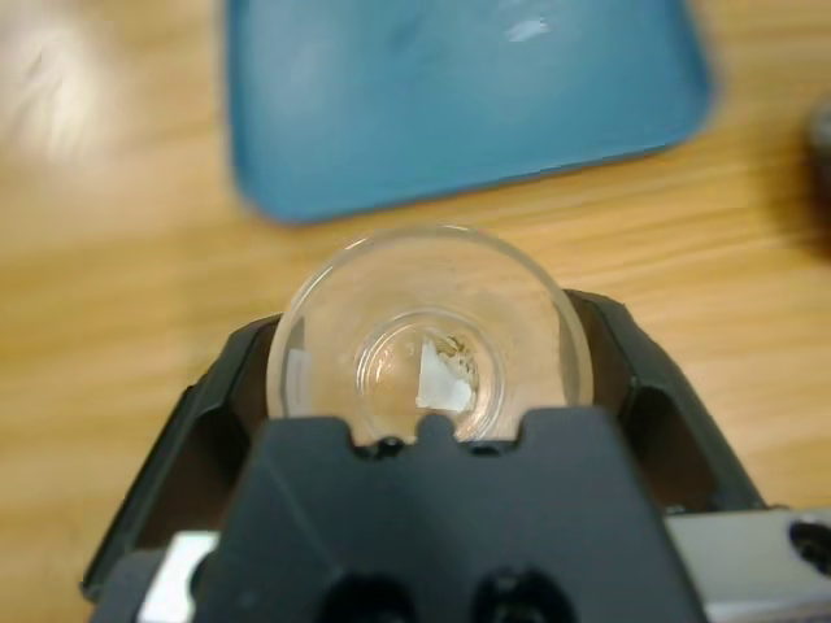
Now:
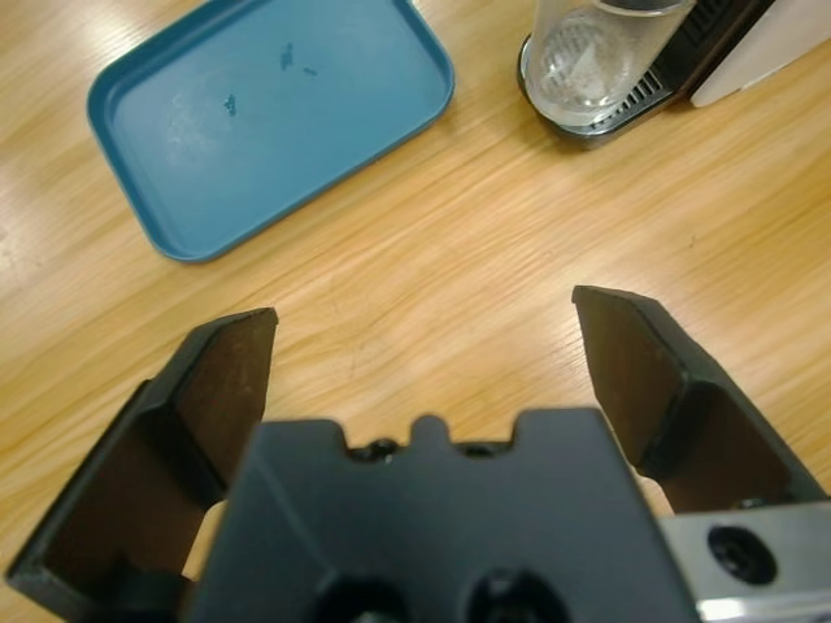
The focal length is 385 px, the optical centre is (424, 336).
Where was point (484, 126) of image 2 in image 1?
[729, 181]
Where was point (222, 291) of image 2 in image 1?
[295, 269]
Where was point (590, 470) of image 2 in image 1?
on the gripper
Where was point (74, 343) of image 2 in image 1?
[84, 264]
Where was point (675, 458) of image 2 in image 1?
on the gripper
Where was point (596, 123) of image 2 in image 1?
out of view
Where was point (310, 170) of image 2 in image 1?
[470, 156]
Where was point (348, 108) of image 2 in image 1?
[549, 94]
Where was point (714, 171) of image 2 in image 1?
out of view
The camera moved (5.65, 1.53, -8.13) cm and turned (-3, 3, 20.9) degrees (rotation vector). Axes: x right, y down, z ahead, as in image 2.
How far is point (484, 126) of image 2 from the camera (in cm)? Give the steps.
Same point in image 1: (729, 181)
Lens distortion: small
Without the rotation = (729, 181) rotated by (3, -3, -20.9) degrees = (629, 68)
Shift in x = 629 - 484 = 145 px
Pixels from centre = 629 - 424 = 205 px
Depth = (focal length * move right - pixels from centre * move ahead) / shift = (385 * 5.65 - 205 * (-8.13)) / 145 = (2175.25 - (-1666.65)) / 145 = 3841.9 / 145 = 26.5 cm
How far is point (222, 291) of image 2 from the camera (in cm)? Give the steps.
Same point in image 1: (295, 269)
Lens distortion: small
Without the rotation = (295, 269) rotated by (3, -3, -20.9) degrees = (252, 303)
Shift in x = 252 - 222 = 30 px
Pixels from centre = 252 - 424 = -172 px
Depth = (focal length * move right - pixels from centre * move ahead) / shift = (385 * 5.65 - (-172) * (-8.13)) / 30 = (2175.25 - 1398.36) / 30 = 776.89 / 30 = 25.9 cm
